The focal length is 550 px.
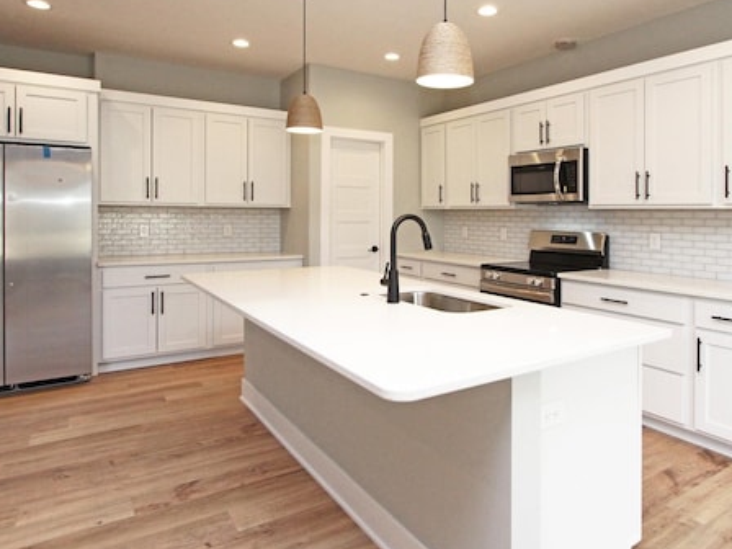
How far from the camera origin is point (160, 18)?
13.1 ft

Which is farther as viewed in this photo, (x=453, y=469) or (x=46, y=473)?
(x=46, y=473)

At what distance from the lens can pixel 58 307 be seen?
4.32 meters

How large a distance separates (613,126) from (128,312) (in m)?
4.01

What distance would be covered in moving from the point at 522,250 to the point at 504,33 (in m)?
1.85

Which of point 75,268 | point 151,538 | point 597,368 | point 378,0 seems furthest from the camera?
point 75,268

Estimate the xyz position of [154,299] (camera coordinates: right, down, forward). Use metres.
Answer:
(-1.74, 0.20, 4.78)

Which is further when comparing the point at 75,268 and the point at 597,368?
the point at 75,268

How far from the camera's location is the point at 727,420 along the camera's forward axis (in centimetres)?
271

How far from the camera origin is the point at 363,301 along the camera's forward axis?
2.45 metres

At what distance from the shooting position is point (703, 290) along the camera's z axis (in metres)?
2.81

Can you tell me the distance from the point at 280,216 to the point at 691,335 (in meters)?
4.12

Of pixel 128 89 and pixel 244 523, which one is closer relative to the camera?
pixel 244 523

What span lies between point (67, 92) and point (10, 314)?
1.71m

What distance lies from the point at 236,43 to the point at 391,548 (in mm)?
3941

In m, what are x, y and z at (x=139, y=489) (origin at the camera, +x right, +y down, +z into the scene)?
(-1.05, 1.00, 2.73)

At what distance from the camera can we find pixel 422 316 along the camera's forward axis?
2.07 meters

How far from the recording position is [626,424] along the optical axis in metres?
1.87

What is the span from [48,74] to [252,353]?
2862 mm

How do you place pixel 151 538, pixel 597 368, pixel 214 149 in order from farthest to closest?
1. pixel 214 149
2. pixel 151 538
3. pixel 597 368

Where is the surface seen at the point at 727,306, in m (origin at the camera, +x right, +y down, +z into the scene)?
(1.87, 0.17, 2.67)

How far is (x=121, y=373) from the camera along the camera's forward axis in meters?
4.71

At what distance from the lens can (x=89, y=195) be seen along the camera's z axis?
431 cm
